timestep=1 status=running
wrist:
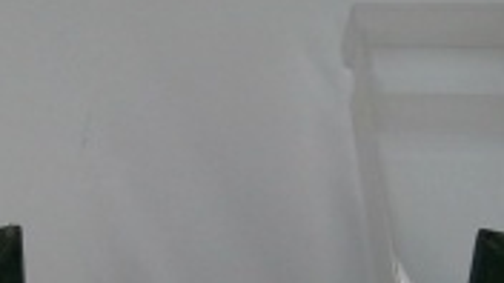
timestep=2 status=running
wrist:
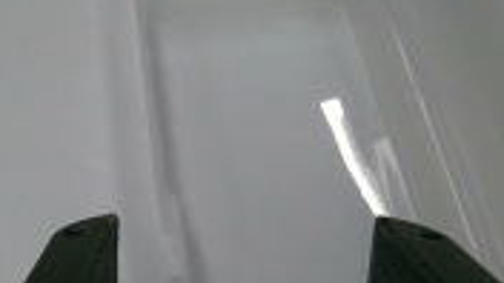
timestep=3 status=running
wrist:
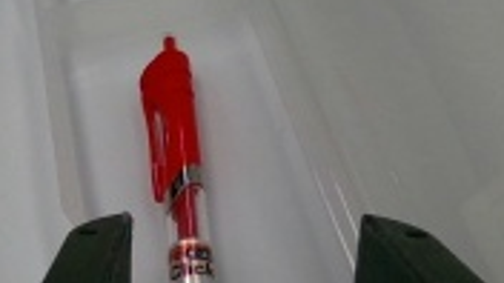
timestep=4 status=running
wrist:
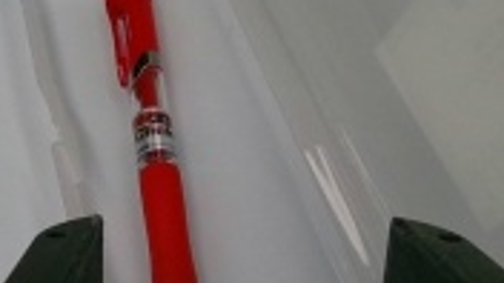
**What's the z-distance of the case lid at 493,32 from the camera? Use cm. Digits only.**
13.3

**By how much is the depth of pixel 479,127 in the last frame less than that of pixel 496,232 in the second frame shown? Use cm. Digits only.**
3.7

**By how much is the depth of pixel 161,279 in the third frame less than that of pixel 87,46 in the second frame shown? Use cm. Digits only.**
3.3

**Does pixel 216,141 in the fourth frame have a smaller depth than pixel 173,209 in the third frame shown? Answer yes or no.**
No.

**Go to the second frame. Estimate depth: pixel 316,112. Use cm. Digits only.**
18.8

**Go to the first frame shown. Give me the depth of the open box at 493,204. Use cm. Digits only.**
21.9

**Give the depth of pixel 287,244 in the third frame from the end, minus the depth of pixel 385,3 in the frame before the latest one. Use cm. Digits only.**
-6.0

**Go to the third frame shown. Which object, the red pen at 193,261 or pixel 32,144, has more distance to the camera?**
pixel 32,144

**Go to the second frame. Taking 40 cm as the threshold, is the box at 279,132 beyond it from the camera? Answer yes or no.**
No.

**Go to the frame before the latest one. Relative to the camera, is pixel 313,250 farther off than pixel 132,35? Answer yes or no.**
No.

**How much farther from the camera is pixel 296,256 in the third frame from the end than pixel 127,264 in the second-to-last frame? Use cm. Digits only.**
6.6

